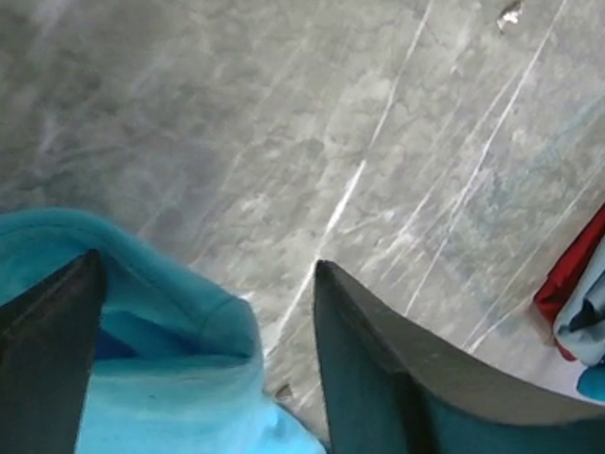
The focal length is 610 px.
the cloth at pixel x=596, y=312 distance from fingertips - 17.5 inches
